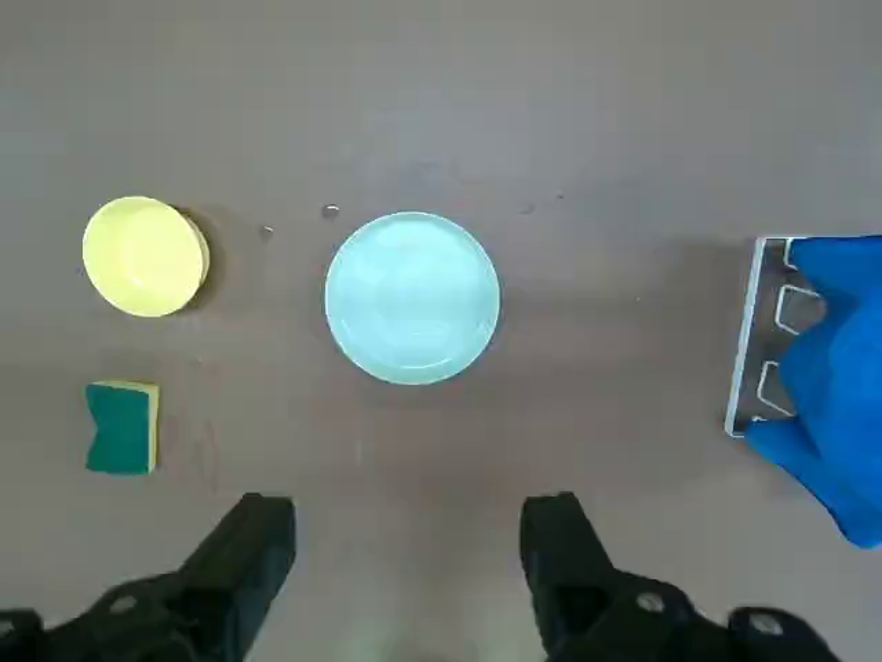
In reality, the sponge @ (123, 428) is 7.2 cm wide.
The sponge @ (123, 428) and the pale blue-green IKEA plate @ (414, 294) sit about 36.5 cm from each other.
Comparing how far the blue cloth @ (834, 373) and the sponge @ (123, 428) are from the camera, the nearer is the blue cloth.
